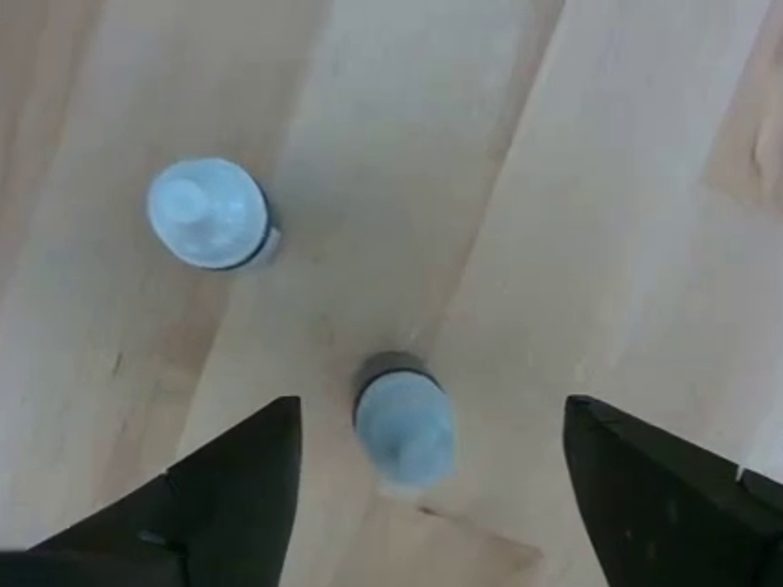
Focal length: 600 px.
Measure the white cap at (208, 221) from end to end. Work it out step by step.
True size: about 1.7 cm
Endpoints: (203, 160), (212, 268)
Size in the image = sqrt((212 - 203)^2 + (268 - 160)^2) = 108 px
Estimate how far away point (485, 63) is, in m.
0.128
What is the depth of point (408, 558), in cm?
13.9
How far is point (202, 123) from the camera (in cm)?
12.5
